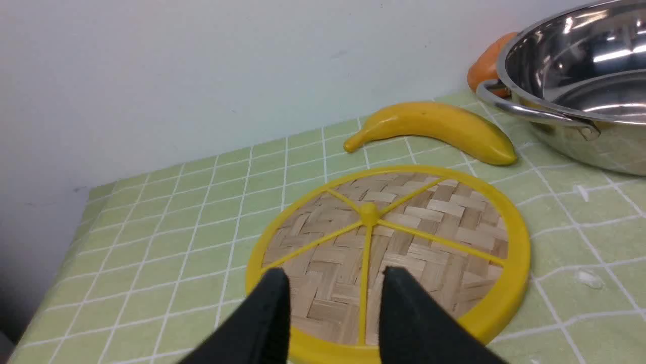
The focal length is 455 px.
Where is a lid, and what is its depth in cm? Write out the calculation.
Location: (388, 253)
Endpoints: (246, 289), (530, 238)
Apparent size = √((530 - 246)² + (289 - 238)²) = 289 px
Real size ≈ 20.9 cm
Distance from the camera = focal length · real size / apparent size = 455 · 20.9 / 289 = 32.9 cm
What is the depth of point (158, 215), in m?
0.481
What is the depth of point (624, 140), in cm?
32.2
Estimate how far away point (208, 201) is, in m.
0.482
